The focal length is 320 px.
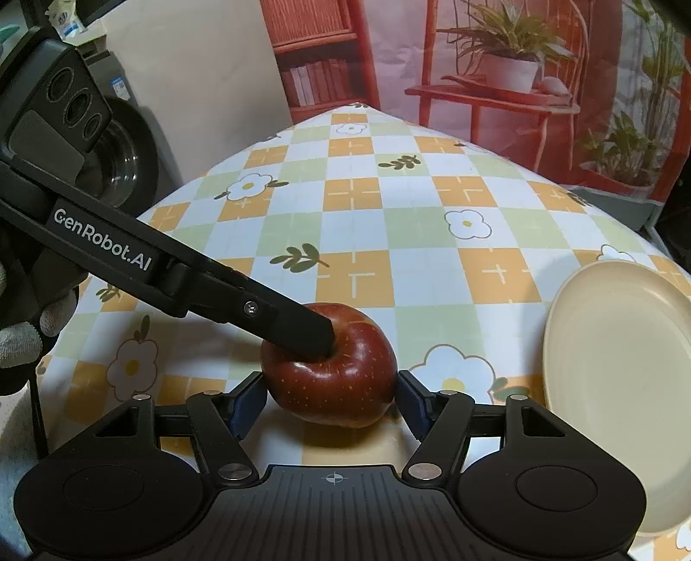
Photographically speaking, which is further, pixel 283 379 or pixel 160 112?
pixel 160 112

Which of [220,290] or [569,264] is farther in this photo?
[569,264]

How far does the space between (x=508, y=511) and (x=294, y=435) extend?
0.147 m

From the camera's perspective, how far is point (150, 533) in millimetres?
36

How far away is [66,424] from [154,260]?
241 mm

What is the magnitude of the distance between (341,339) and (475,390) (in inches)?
3.79

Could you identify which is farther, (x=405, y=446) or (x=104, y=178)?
(x=104, y=178)

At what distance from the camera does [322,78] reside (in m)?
0.588

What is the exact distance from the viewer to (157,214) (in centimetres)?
34.9

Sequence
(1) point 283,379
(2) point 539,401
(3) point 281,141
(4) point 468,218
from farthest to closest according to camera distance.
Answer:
(3) point 281,141 > (4) point 468,218 > (2) point 539,401 > (1) point 283,379

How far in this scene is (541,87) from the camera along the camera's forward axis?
0.503 m

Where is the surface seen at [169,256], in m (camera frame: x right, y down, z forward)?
(-0.043, -0.012, 0.078)

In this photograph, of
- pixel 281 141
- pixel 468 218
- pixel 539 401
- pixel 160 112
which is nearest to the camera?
pixel 539 401

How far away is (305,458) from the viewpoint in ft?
0.531

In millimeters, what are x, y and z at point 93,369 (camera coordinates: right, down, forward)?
(-206, 58, 221)

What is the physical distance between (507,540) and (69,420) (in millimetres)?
301

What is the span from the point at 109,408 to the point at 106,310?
110mm

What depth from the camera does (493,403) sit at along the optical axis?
0.162 m

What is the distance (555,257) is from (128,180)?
120.3 cm

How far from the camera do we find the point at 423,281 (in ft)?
0.731

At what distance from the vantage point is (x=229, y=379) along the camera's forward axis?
0.200m

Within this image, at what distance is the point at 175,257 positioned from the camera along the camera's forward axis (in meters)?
0.077

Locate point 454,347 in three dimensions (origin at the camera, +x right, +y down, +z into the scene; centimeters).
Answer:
(7.7, 2.8, 18.8)
